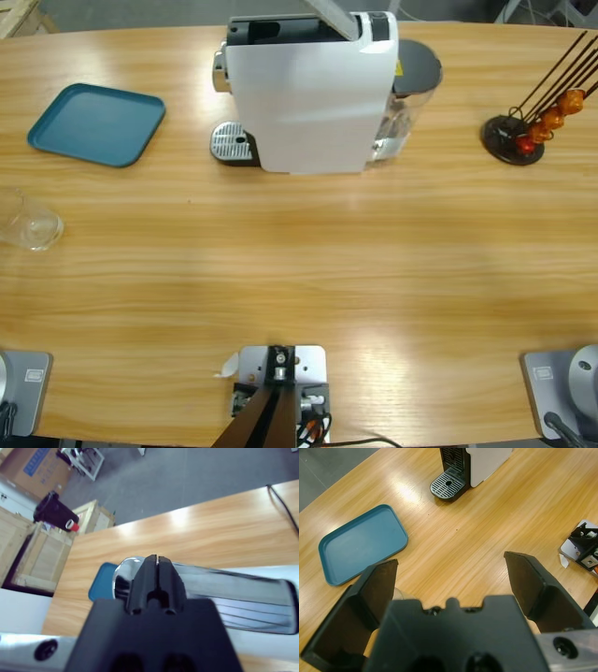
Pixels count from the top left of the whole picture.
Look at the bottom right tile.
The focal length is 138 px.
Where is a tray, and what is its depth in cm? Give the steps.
Pixel: (360, 543)
Edges: (322, 566), (399, 521)
Size in the image = √((399 − 322)² + (566 − 521)²) = 89 px
Real size ≈ 24.4 cm
Depth = focal length × real size / size in the image = 138 × 24.4 / 89 = 37.8 cm
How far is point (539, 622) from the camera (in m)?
0.084
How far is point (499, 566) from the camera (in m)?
0.325
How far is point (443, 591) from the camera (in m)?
0.323
